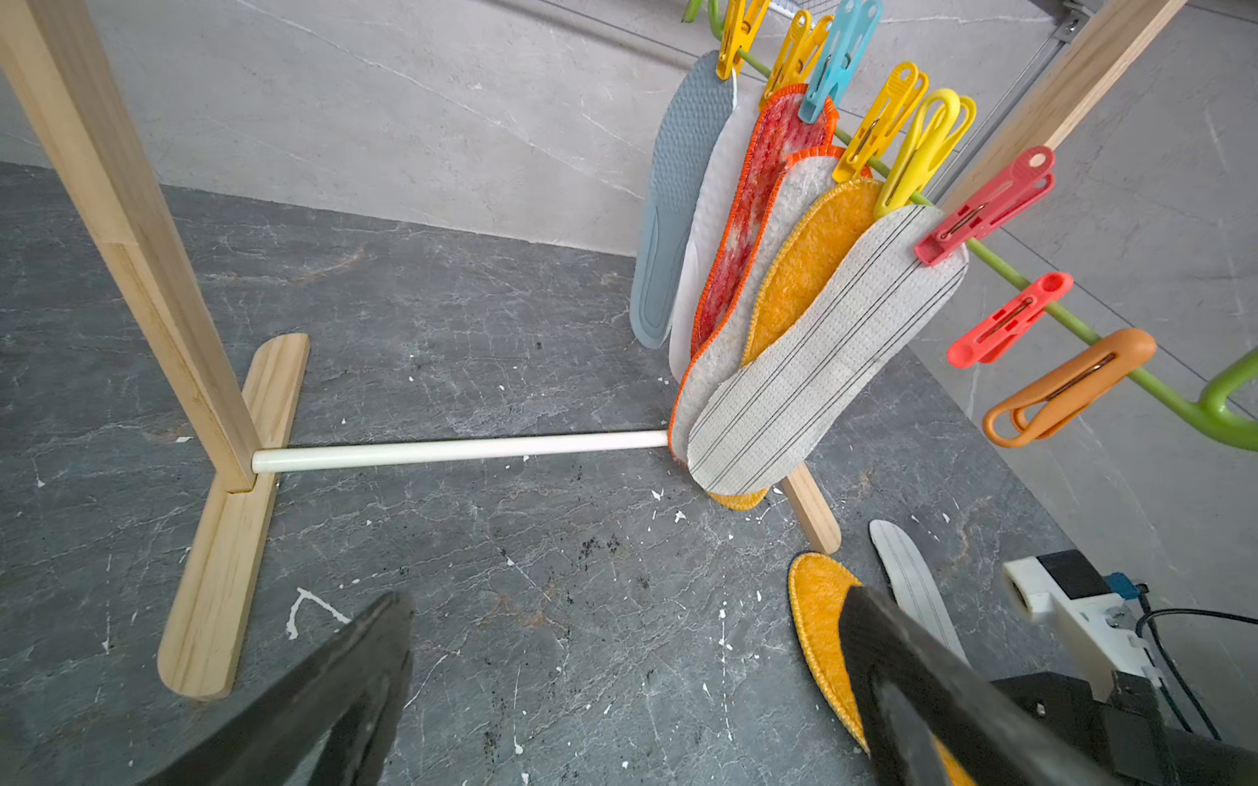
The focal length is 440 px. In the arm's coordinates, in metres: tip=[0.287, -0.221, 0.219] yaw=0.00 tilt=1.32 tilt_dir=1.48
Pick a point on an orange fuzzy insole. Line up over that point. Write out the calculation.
Orange fuzzy insole: pixel (819, 582)
Where the gripper would land: (497, 778)
Gap right in the picture: about 0.226 m
Gap up in the picture: about 0.118 m
Picture right, in the arm's axes = (cos(yaw), sin(yaw)) = (cos(0.00), sin(0.00)) = (1.000, 0.000)
Picture up, in the arm's axes = (-sin(yaw), cos(yaw)) = (0.000, 1.000)
Move = gap right * picture right + gap up * picture up = 0.226 * (1.000, 0.000) + 0.118 * (0.000, 1.000) = (0.226, 0.118) m
New position = tip + move = (0.287, -0.221) + (0.226, 0.118) = (0.513, -0.103) m
Length of the move = sqrt(0.226^2 + 0.118^2) = 0.255 m
Lined up to begin with (within 0.02 m)? 0.255 >= 0.02, so no
